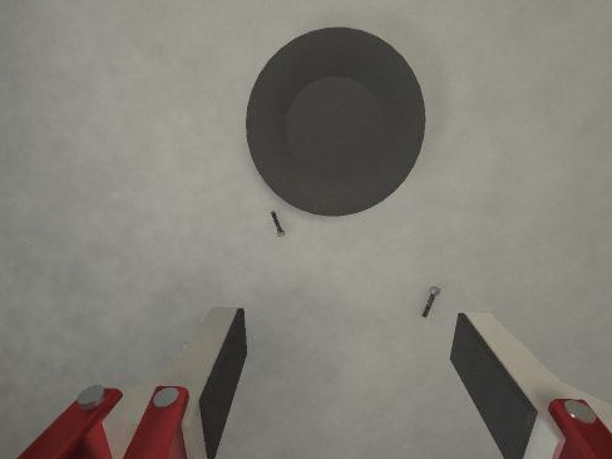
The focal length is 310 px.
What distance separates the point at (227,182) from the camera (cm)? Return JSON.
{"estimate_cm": 32.2}
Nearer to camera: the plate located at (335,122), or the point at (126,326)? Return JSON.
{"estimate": "plate located at (335,122)"}
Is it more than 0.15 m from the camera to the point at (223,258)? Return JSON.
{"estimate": true}
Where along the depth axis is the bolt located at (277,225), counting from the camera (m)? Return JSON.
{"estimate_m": 0.330}
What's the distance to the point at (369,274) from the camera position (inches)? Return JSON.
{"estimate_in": 13.9}
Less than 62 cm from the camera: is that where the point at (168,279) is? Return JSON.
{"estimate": true}
